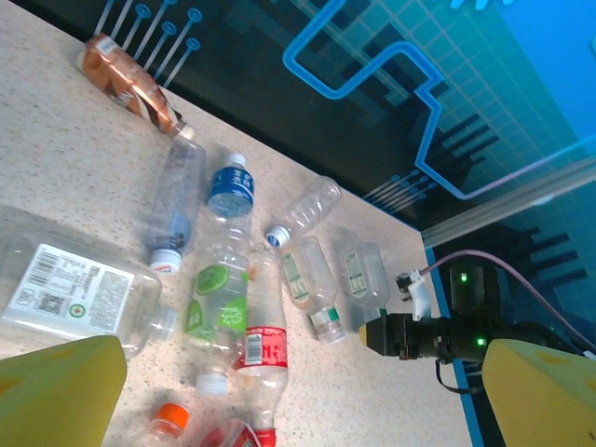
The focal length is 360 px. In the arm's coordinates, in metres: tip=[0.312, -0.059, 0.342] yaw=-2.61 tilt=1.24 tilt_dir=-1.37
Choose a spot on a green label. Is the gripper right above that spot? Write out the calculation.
Green label: pixel (233, 317)
Going straight down, the gripper lands at: (22, 443)
Offset right in the image ≈ 0.143 m
Offset up in the image ≈ 0.128 m
Image right, in the arm's axes = (cos(yaw), sin(yaw)) = (cos(-2.61), sin(-2.61)) = (-0.862, -0.507)
Image up, in the arm's axes = (-sin(yaw), cos(yaw)) = (0.507, -0.862)
Move = offset right * image right + offset up * image up = 0.143 * (-0.862, -0.507) + 0.128 * (0.507, -0.862) = (-0.058, -0.183) m
New position = tip + move = (0.312, -0.059) + (-0.058, -0.183) = (0.254, -0.242) m
Distance to move = sqrt((-0.058)^2 + (-0.183)^2) = 0.192 m
Lined up (within 0.02 m)? 0.192 >= 0.02, so no
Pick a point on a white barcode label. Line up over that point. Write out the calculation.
White barcode label: pixel (69, 295)
Going straight down, the gripper lands at: (22, 443)
Offset right in the image ≈ -0.018 m, ignoring height (the point only appears right of the landing spot because of the viewpoint)
Offset up in the image ≈ 0.105 m
Image right, in the arm's axes = (cos(yaw), sin(yaw)) = (cos(-2.61), sin(-2.61)) = (-0.862, -0.507)
Image up, in the arm's axes = (-sin(yaw), cos(yaw)) = (0.507, -0.862)
Move = offset right * image right + offset up * image up = -0.018 * (-0.862, -0.507) + 0.105 * (0.507, -0.862) = (0.069, -0.081) m
New position = tip + move = (0.312, -0.059) + (0.069, -0.081) = (0.381, -0.140) m
Distance to move = sqrt(0.069^2 + (-0.081)^2) = 0.106 m
Lined up before the move (within 0.02 m)? 0.106 >= 0.02, so no
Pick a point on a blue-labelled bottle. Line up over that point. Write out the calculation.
Blue-labelled bottle: pixel (230, 199)
Going straight down, the gripper lands at: (22, 443)
Offset right in the image ≈ 0.118 m
Offset up in the image ≈ 0.287 m
Image right, in the arm's axes = (cos(yaw), sin(yaw)) = (cos(-2.61), sin(-2.61)) = (-0.862, -0.507)
Image up, in the arm's axes = (-sin(yaw), cos(yaw)) = (0.507, -0.862)
Move = offset right * image right + offset up * image up = 0.118 * (-0.862, -0.507) + 0.287 * (0.507, -0.862) = (0.044, -0.307) m
New position = tip + move = (0.312, -0.059) + (0.044, -0.307) = (0.356, -0.366) m
Distance to move = sqrt(0.044^2 + (-0.307)^2) = 0.310 m
Lined up before the move (within 0.02 m)? 0.310 >= 0.02, so no
